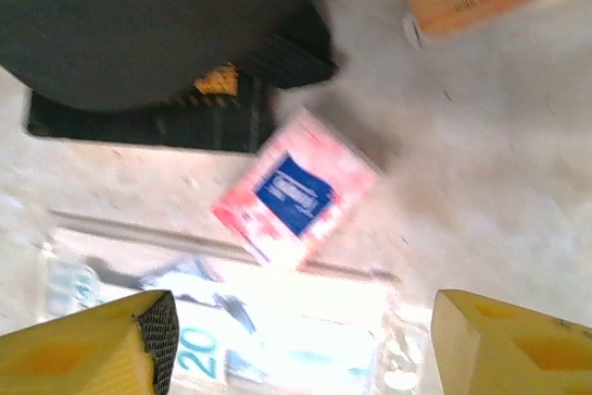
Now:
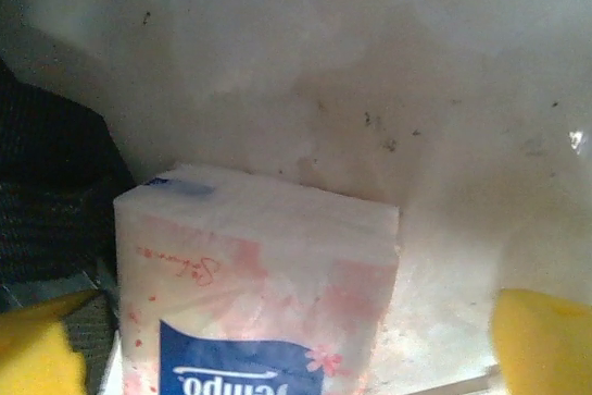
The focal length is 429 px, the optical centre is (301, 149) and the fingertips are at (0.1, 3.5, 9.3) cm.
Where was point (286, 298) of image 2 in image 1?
[339, 168]
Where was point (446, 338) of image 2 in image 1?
[368, 247]
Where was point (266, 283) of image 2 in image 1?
[337, 160]
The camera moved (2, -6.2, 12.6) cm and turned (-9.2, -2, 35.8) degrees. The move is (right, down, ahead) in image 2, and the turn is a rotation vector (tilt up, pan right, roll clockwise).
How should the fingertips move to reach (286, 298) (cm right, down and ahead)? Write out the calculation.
In image 1: (339, 168)
Lens distortion: small
With the camera's turn undone = (339, 168) rotated by (9.2, 2, -35.8) degrees = (337, 72)
Shift in y = 72 - 298 = -226 px
Pixels from centre = 72 - 149 = -77 px
Depth = (focal length × move down - pixels from centre × move ahead) / shift = (429 × (-6.2) - (-77) × 12.6) / (-226) = (-2659.8 - (-970.2)) / (-226) = -1689.6 / (-226) = 7.5 cm
Right of the camera = (x - centre x) × depth / focal length = (286 - 301) × 7.5 / 429 = -0.3 cm
Down from the camera = (y - centre y) × depth / focal length = (298 - 149) × 7.5 / 429 = 2.6 cm
Offset = (right, down, depth) - fingertips = (-0.3, 2.6, 7.5) - (0.1, 3.5, 9.3) = (-0.4, -0.9, -1.8) cm
Would the fingertips close on that exact spot? maybe
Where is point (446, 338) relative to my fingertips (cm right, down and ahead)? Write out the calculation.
In image 1: (368, 247)
Lens distortion: small
With the camera's turn undone = (368, 247) rotated by (9.2, 2, -35.8) degrees = (405, 120)
Shift in y = 120 - 338 = -218 px
Pixels from centre = 120 - 149 = -29 px
Depth = (focal length × move down - pixels from centre × move ahead) / shift = (429 × (-6.2) - (-29) × 12.6) / (-218) = (-2659.8 - (-365.4)) / (-218) = -2294.4 / (-218) = 10.5 cm
Right of the camera = (x - centre x) × depth / focal length = (446 - 301) × 10.5 / 429 = 3.5 cm
Down from the camera = (y - centre y) × depth / focal length = (338 - 149) × 10.5 / 429 = 4.6 cm
Offset = (right, down, depth) - fingertips = (3.5, 4.6, 10.5) - (0.1, 3.5, 9.3) = (3.4, 1.1, 1.2) cm
Would the fingertips close on that exact spot? maybe
